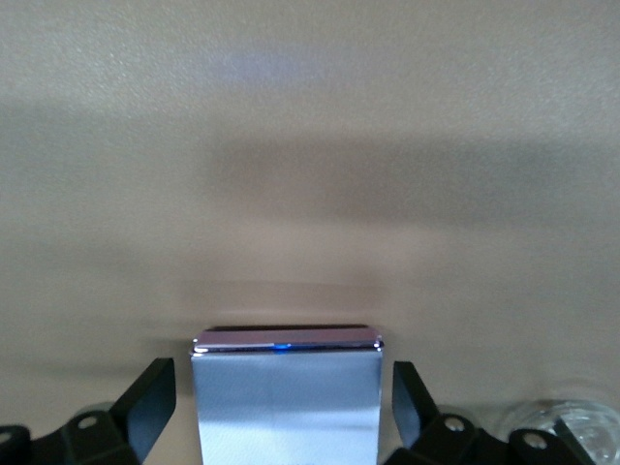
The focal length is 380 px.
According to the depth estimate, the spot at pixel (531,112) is 13 cm from the camera.
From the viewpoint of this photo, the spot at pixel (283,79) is 13 cm away.
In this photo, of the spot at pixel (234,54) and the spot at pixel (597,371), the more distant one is the spot at pixel (597,371).
